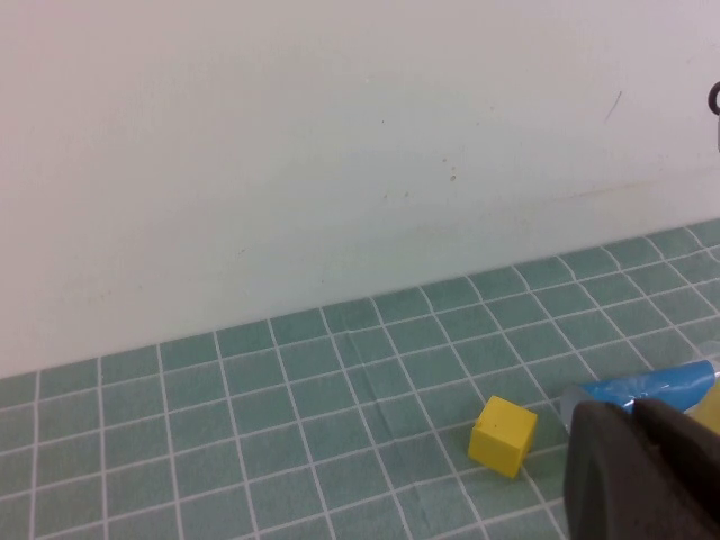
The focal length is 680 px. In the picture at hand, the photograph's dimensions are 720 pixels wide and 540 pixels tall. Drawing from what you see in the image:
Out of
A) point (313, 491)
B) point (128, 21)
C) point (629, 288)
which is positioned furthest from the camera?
point (629, 288)

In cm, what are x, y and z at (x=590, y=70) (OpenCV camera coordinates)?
(19.9, -18.3, 60.5)

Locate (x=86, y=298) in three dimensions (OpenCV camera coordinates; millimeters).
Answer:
(-237, 17, 591)

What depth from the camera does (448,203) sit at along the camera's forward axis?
2.134 ft

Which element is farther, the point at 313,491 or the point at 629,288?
the point at 629,288

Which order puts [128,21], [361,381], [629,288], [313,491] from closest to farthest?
[128,21], [313,491], [361,381], [629,288]

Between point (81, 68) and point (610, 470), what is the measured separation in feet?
1.532

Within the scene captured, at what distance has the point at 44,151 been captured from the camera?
49.6 centimetres

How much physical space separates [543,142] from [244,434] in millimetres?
377

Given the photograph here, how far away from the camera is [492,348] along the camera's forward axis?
2.103 ft

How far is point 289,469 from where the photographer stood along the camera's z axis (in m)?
0.538

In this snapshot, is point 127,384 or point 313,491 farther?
point 127,384

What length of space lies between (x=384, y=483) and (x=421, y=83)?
319mm

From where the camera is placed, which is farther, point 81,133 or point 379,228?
point 379,228

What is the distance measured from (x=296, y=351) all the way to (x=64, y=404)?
204mm

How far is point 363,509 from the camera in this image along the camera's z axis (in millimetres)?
508

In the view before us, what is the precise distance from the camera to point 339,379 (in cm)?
61.2

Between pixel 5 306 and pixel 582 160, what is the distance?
537 millimetres

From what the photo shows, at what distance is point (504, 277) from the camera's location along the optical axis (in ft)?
2.383

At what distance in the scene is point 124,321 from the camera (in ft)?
2.030

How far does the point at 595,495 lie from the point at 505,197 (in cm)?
59.2

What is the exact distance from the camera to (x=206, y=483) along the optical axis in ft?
1.737

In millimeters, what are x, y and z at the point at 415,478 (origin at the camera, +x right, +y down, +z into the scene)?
(41, 154, 529)
